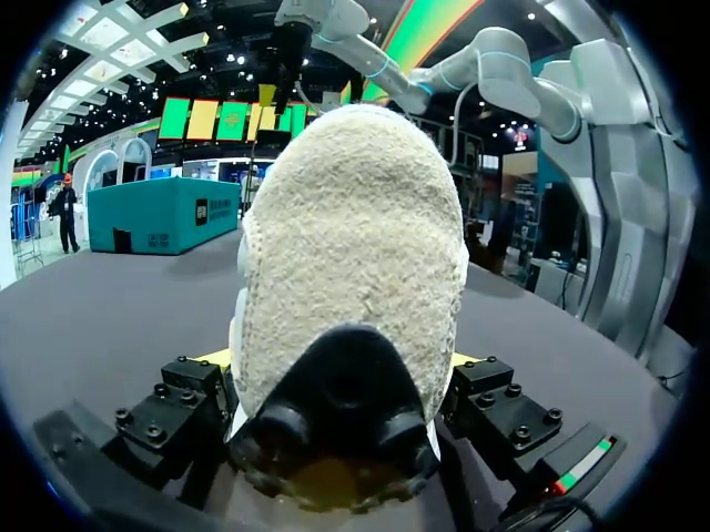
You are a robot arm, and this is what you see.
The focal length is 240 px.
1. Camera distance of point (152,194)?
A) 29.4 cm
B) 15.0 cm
A
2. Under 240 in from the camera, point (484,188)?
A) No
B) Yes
B
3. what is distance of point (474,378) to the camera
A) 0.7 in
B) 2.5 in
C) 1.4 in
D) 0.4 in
B
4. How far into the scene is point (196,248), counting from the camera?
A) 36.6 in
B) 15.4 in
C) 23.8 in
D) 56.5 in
B
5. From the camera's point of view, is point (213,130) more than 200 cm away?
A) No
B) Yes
B
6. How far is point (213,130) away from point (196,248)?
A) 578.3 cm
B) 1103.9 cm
A
